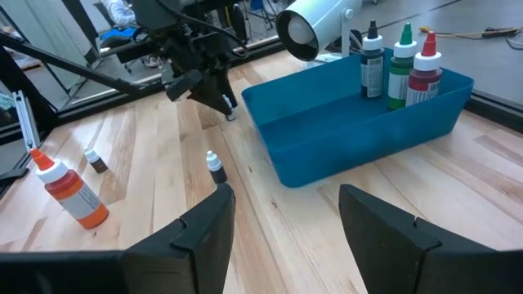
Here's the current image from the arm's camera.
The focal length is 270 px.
1. What sign is the bottle at (68, 189)'s horizontal offset from centre if leftward counts as positive, negative or positive?
[A] positive
[B] negative
A
2. Seen from the camera, to align the gripper with the bottle at (68, 189), should I move the gripper left or right?
[A] left
[B] right
A
